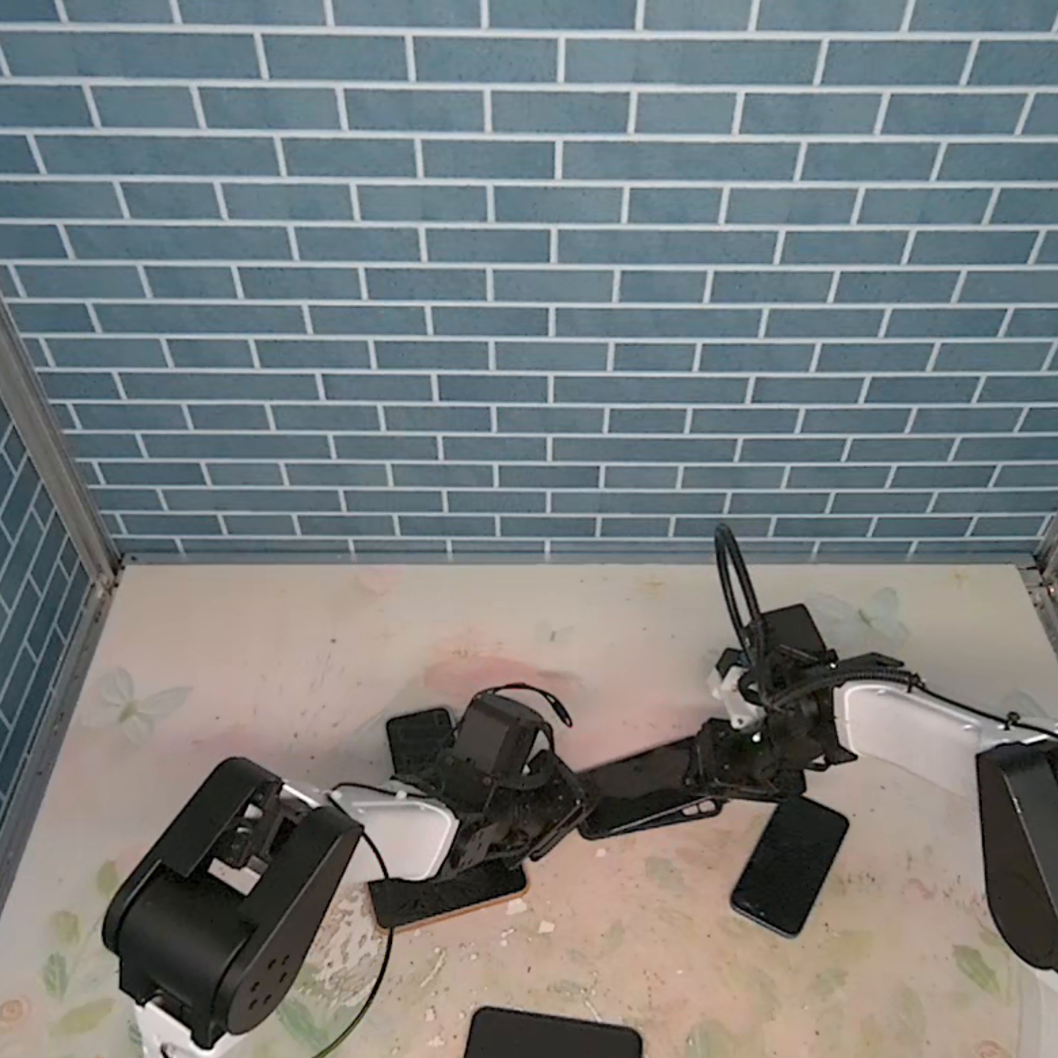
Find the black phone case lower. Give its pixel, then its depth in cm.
(516, 1054), 85.4 cm
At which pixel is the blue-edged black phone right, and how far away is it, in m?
(776, 890), 0.967 m
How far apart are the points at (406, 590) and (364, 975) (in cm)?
48.3
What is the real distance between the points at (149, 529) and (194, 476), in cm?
11.4
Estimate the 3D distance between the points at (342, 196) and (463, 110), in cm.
14.0
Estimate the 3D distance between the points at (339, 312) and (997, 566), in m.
0.848
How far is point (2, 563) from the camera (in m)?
1.056
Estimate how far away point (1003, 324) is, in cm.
103.1
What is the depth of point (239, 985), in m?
0.508
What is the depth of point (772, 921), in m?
0.929
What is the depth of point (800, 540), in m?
1.266
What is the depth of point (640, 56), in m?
0.825
